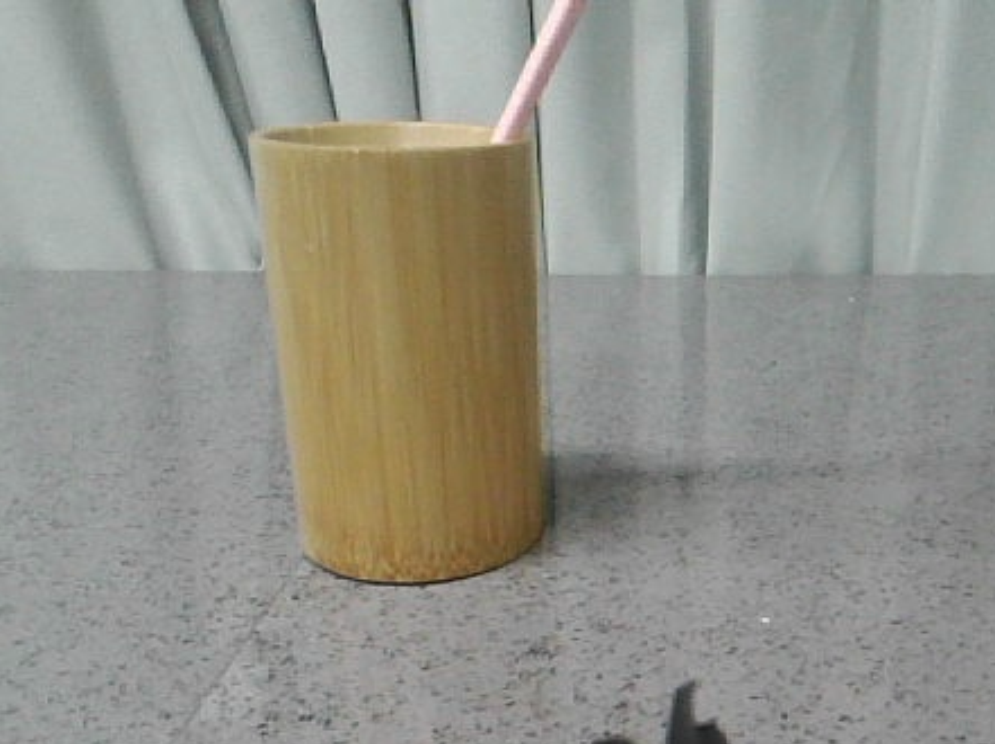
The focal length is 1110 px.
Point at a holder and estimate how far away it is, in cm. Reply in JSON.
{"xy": [404, 352], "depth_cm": 31.6}
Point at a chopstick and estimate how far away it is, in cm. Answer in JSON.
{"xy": [538, 68], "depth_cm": 32.4}
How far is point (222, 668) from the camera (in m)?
0.304
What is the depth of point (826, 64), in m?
0.691
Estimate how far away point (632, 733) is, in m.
0.276
